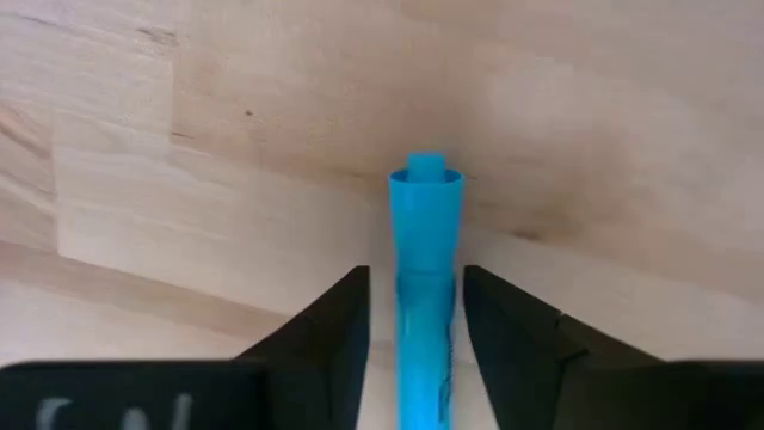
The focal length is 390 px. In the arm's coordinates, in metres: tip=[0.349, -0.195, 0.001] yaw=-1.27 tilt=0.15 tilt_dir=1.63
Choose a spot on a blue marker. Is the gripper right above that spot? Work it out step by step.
Blue marker: pixel (423, 258)
Going straight down, the gripper lands at: (420, 285)
Offset right in the image ≈ 0.000 m
Offset up in the image ≈ 0.011 m
Image right, in the arm's axes = (cos(yaw), sin(yaw)) = (cos(-1.27), sin(-1.27)) = (0.296, -0.955)
Image up, in the arm's axes = (-sin(yaw), cos(yaw)) = (0.955, 0.296)
Move = offset right × image right + offset up × image up = 0.000 × (0.296, -0.955) + 0.011 × (0.955, 0.296) = (0.011, 0.003) m
New position = tip + move = (0.349, -0.195) + (0.011, 0.003) = (0.360, -0.192) m
Length of the move = √(0.011² + 0.003²) = 0.011 m
Lined up (within 0.02 m)? 0.011 < 0.02, so yes
